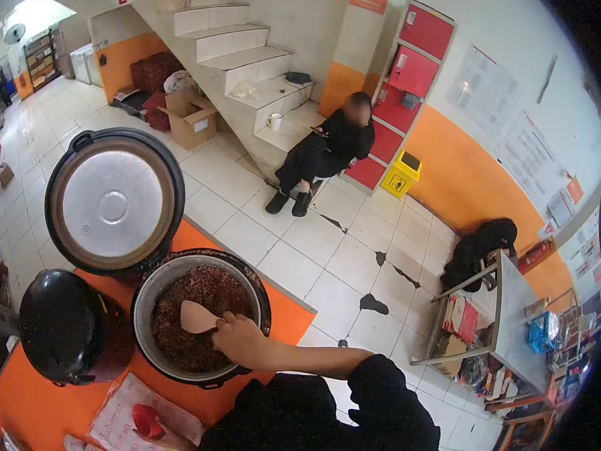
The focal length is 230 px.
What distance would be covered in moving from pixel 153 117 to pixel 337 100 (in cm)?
182.7

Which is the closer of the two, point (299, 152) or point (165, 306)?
point (165, 306)

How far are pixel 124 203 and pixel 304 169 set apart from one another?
1.400 meters

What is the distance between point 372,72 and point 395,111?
40.7 centimetres

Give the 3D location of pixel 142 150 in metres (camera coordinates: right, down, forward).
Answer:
(-0.260, -0.127, 0.305)

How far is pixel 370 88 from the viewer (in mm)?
1548

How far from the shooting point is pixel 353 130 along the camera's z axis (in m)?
1.475

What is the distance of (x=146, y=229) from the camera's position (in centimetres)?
35.5

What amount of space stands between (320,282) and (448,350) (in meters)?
1.156

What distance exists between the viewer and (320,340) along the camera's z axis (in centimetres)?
136.2

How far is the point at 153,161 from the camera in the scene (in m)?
0.326

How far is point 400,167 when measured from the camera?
77.22 inches

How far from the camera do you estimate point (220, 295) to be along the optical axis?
438mm

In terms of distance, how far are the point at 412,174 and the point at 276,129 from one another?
4.444 ft

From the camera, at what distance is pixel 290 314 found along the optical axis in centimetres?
57.1

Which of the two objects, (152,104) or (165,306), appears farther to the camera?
(152,104)

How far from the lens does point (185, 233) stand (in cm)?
65.6

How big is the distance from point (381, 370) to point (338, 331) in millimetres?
1182

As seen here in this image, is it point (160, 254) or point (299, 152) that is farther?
point (299, 152)

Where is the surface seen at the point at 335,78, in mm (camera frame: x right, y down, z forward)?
(282, -1026, 1378)

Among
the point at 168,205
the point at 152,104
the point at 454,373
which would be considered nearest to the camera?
the point at 168,205

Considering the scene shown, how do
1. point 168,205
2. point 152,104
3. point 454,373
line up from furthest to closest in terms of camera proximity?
point 152,104, point 454,373, point 168,205

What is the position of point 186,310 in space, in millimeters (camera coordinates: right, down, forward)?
(-235, 182, 423)
